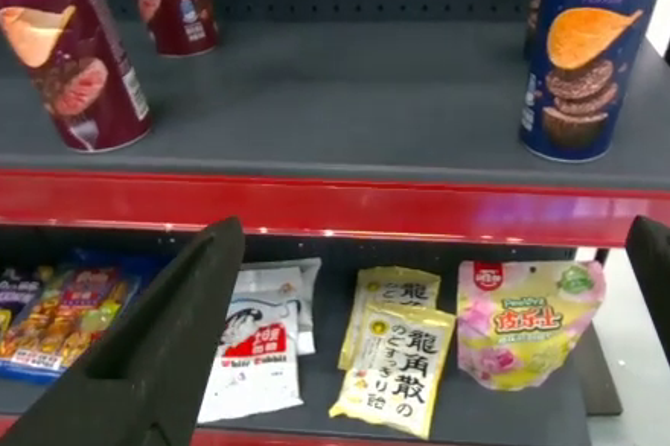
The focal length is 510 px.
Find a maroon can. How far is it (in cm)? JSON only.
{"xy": [69, 54], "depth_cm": 32.2}
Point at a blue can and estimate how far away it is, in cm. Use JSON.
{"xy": [588, 61], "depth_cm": 30.4}
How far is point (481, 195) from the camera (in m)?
0.341
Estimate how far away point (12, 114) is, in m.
0.430
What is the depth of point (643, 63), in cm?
46.7
